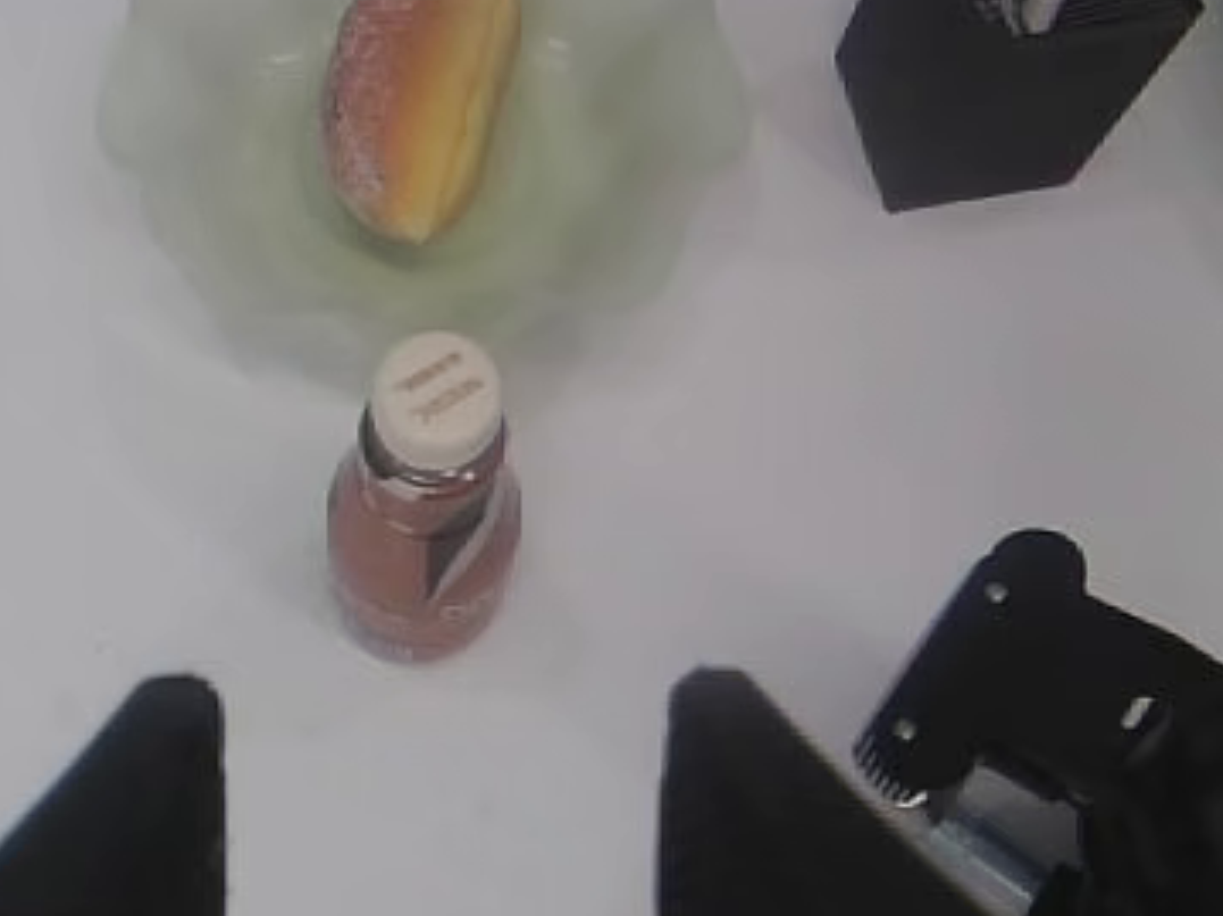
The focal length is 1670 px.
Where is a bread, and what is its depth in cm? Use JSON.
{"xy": [424, 52], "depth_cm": 56.5}
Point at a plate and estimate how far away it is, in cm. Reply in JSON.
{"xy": [621, 117], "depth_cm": 60.8}
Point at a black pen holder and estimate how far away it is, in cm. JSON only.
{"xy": [976, 110], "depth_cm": 55.2}
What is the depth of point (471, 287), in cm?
59.0
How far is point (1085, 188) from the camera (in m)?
0.620
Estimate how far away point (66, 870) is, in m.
0.090
